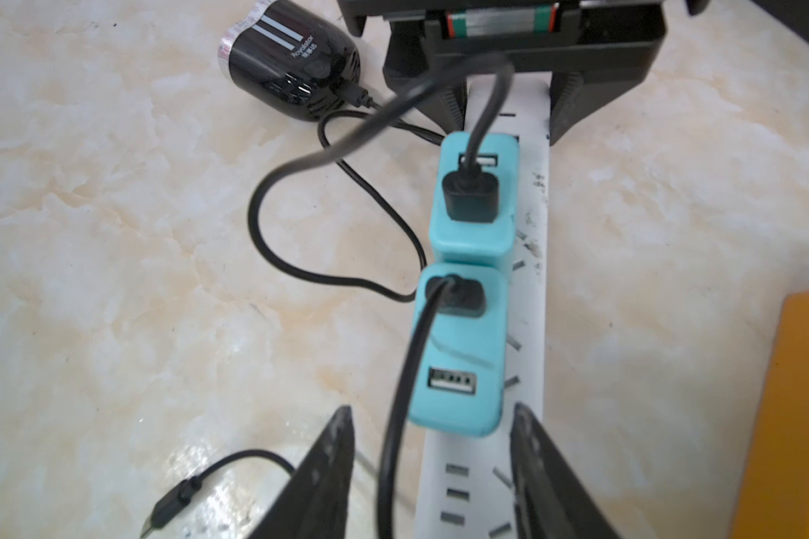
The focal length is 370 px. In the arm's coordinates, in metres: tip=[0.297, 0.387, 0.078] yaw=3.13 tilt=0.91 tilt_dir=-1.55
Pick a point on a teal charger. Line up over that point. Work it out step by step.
Teal charger: at (460, 383)
Spot straight below the gripper: (433, 432)
Gap right in the picture ≈ 0.008 m
Gap up in the picture ≈ 0.011 m
Picture right, in the arm's axes = (cos(yaw), sin(yaw)) = (cos(3.13), sin(3.13)) = (-1.000, 0.012)
Picture up, in the arm's axes = (-sin(yaw), cos(yaw)) = (-0.012, -1.000)
Move = gap right × picture right + gap up × picture up = 0.008 × (-1.000, 0.012) + 0.011 × (-0.012, -1.000) = (-0.008, -0.011) m
New position = tip + move = (0.297, 0.387) + (-0.008, -0.011) = (0.289, 0.376) m
Distance to move = √((-0.008)² + (-0.011)²) = 0.014 m
Lined up before moving (within 0.02 m)? 0.014 < 0.02, so yes
